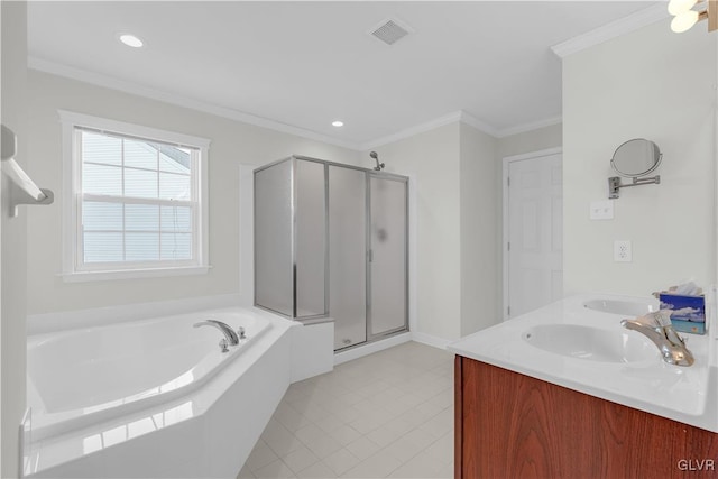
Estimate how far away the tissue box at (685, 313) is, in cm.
116.0
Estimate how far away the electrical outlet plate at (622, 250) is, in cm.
190.6
